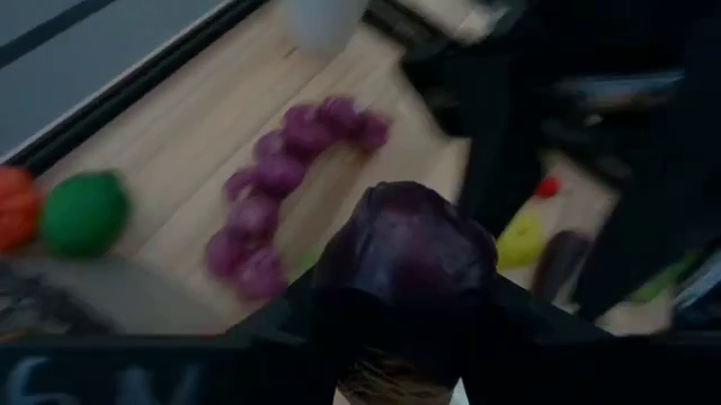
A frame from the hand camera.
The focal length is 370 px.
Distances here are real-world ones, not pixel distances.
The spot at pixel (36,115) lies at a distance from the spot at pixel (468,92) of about 152cm.
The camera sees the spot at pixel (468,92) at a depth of 14cm.
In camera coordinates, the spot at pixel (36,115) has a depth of 117cm.
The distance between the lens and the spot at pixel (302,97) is 49cm.
